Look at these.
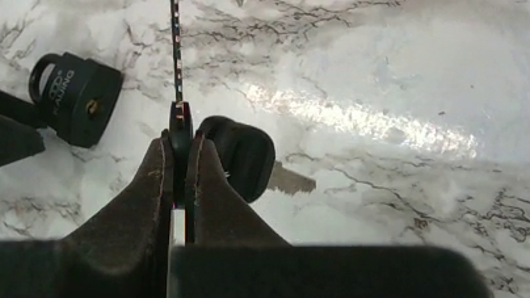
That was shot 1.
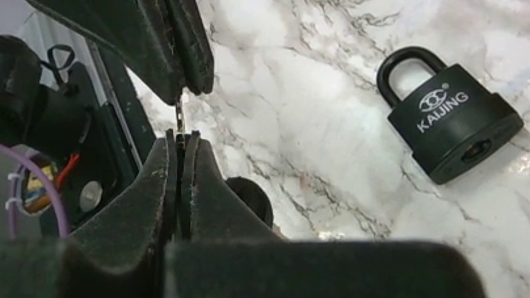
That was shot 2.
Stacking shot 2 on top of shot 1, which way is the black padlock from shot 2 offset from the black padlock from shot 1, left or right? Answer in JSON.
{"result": "right"}
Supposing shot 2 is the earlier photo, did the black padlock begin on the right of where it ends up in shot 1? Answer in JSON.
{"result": "yes"}
